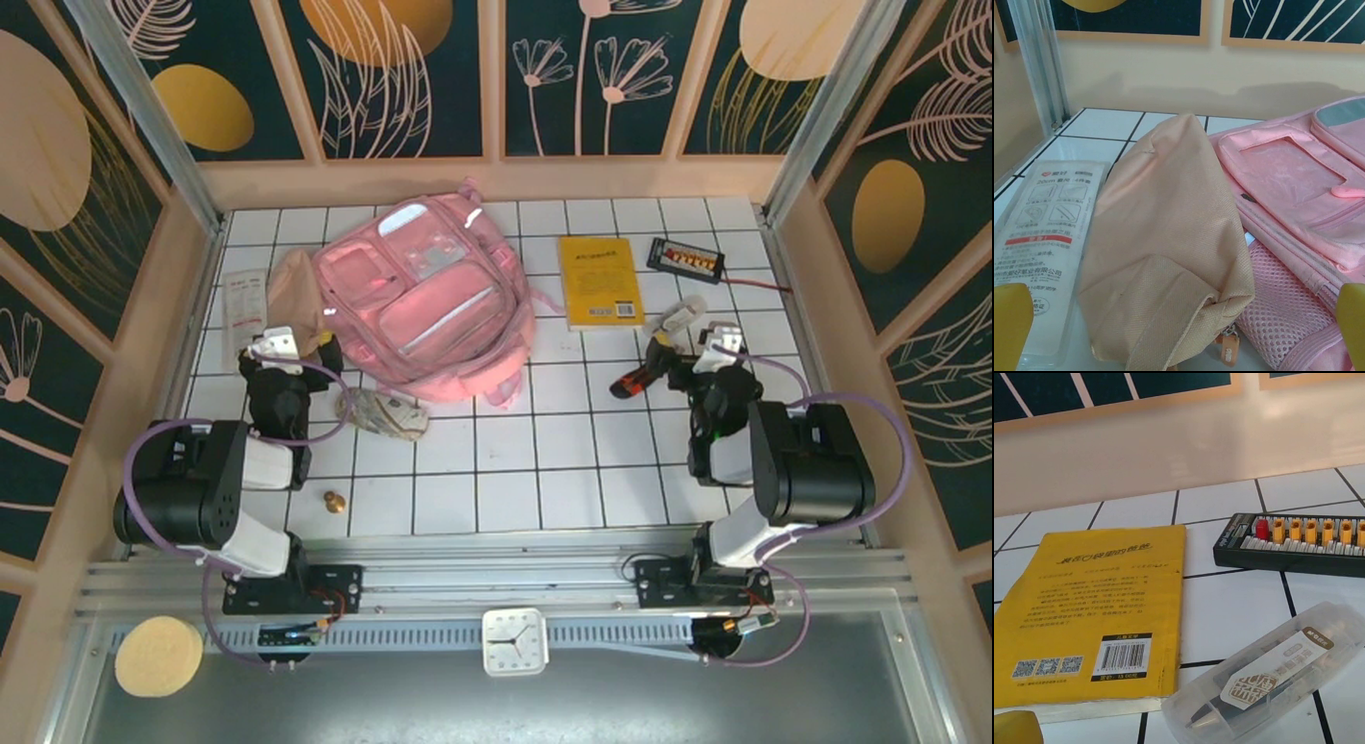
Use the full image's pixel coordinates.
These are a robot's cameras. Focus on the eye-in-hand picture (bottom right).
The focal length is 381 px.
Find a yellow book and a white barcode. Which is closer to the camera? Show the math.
Yellow book: pixel (1082, 604), depth ≈ 29.2 cm
White barcode: pixel (1122, 658), depth ≈ 24.4 cm
Depths: 24.4 < 29.2
Answer: white barcode
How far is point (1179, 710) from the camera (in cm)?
21.3
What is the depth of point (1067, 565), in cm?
34.0
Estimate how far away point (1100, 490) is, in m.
0.490
